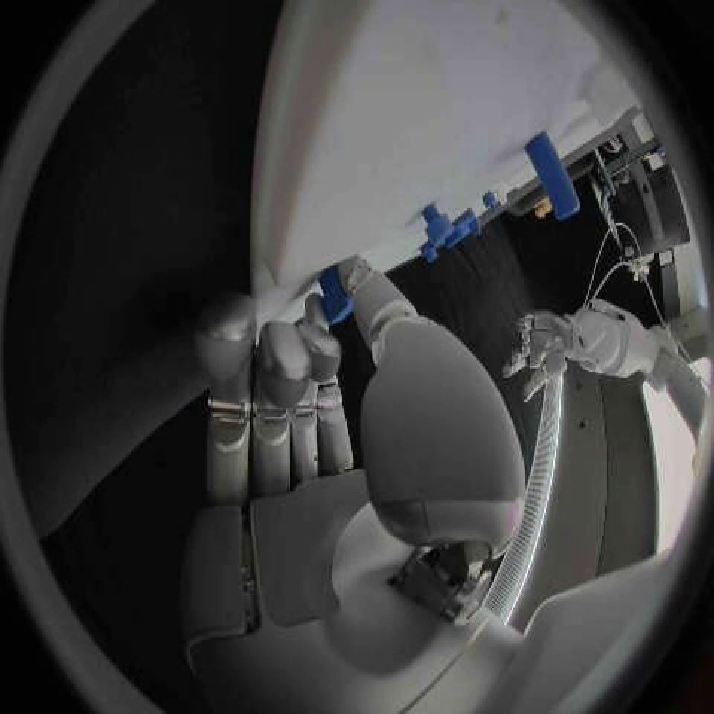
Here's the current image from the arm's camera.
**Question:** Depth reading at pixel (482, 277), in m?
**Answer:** about 1.34m

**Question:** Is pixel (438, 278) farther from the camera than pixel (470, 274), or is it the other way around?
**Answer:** pixel (470, 274)

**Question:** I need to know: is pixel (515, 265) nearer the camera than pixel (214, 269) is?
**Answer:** no

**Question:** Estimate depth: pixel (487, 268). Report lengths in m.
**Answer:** about 1.41m

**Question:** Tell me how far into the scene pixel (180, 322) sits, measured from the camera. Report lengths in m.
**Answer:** about 0.07m

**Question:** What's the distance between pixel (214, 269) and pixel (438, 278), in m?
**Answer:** about 1.20m

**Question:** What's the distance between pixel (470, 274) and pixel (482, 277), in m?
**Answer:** about 0.19m

